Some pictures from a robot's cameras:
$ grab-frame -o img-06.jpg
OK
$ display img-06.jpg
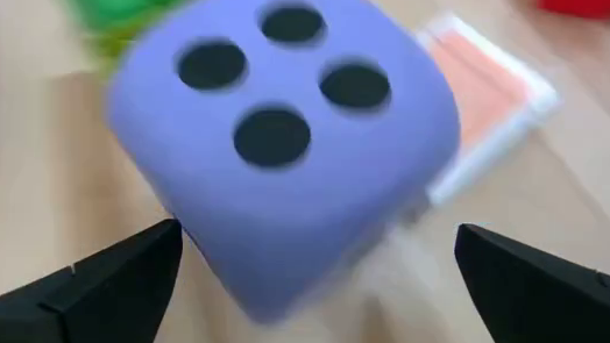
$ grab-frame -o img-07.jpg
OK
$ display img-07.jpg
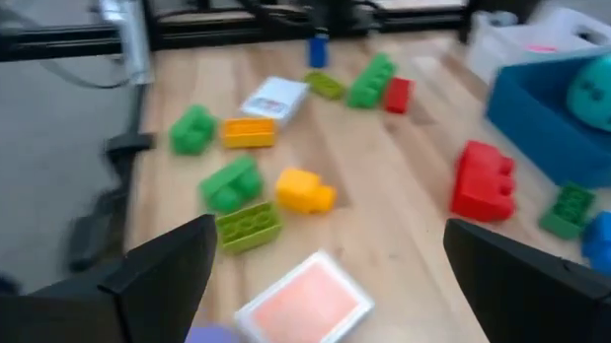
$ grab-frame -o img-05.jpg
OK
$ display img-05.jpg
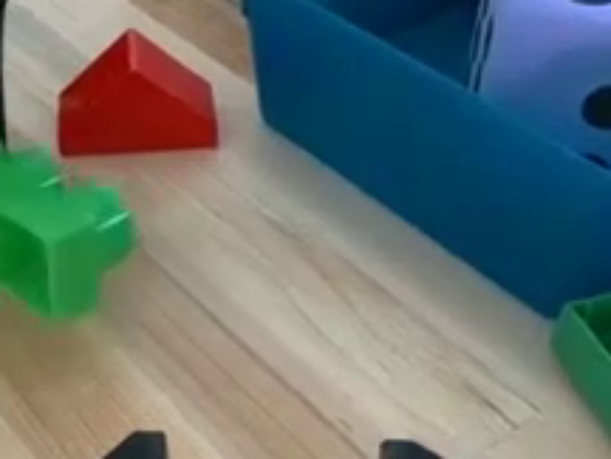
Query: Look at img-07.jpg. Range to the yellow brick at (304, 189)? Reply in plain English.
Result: It's roughly 32 cm from the lens.
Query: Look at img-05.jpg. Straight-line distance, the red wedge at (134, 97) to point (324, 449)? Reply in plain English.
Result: Roughly 16 cm in a straight line.
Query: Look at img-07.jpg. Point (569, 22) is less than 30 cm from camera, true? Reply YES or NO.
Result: NO.
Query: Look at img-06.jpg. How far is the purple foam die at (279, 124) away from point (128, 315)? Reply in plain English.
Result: Looks like 5 cm.
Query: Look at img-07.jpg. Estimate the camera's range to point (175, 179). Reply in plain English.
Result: About 37 cm.
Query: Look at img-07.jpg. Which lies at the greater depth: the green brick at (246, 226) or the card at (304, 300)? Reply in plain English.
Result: The green brick, by depth.
